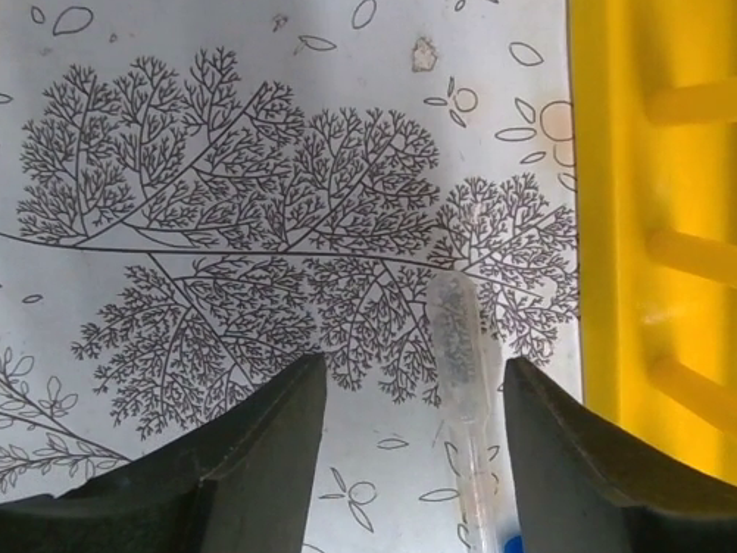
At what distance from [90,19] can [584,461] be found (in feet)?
0.416

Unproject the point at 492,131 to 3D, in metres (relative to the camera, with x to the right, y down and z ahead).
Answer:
(0.030, -0.034, 0.149)

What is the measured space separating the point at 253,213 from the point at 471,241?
0.052m

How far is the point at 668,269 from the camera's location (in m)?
0.146

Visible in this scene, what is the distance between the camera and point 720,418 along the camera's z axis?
12.6cm

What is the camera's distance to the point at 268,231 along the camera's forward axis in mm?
147

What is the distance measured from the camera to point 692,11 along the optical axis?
135mm

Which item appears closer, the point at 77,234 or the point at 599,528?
the point at 599,528

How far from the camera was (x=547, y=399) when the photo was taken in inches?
4.25

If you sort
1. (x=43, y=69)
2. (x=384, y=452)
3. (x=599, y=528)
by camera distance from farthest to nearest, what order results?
(x=384, y=452)
(x=43, y=69)
(x=599, y=528)

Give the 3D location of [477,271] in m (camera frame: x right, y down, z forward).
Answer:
(0.027, -0.001, 0.154)

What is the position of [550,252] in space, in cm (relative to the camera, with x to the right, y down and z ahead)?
(4.6, -0.6, 15.6)

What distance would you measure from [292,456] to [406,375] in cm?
5.0

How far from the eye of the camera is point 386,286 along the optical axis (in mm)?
152

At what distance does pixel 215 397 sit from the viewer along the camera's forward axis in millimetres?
152

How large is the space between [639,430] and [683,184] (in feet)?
0.201

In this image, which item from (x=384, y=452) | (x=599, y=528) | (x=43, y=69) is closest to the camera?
(x=599, y=528)

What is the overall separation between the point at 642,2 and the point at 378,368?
103 mm

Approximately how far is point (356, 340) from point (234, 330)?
0.094 ft

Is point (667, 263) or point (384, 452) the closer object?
point (667, 263)

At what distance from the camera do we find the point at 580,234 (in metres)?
0.154

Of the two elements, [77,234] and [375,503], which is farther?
[375,503]

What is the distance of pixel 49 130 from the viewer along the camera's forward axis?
0.138m
